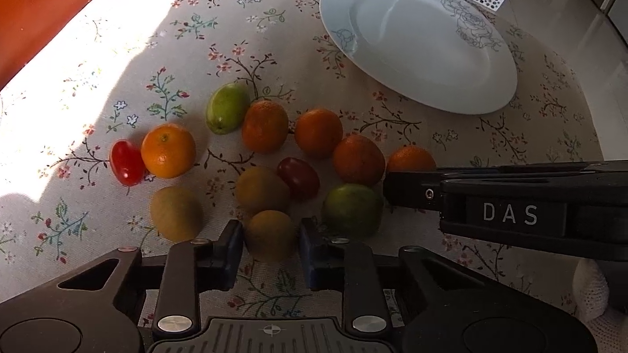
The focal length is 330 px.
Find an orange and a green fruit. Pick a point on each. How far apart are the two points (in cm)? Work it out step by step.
Orange: pixel (318, 128), depth ≈ 19.1 cm
Green fruit: pixel (229, 104), depth ≈ 20.0 cm
Gap across the image ≈ 5.5 cm
Depth gap = 20.0 - 19.1 = 0.9 cm
Total distance = sqrt(gap across the image^2 + depth gap^2) = sqrt(5.5^2 + 0.9^2) = 5.6 cm
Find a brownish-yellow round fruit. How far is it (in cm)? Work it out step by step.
Pixel: (271, 232)
Edge pixels: (265, 210), (276, 261)
Span in the image = sqrt((276 - 265)^2 + (261 - 210)^2) = 52 px
True span ≈ 2.4 cm
Distance = focal length * true span / span in the image = 330 * 2.4 / 52 = 15.2 cm
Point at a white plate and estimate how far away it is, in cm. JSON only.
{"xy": [406, 29], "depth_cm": 28.4}
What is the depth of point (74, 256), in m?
0.158
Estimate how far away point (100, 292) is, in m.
0.067
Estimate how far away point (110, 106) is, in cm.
22.1
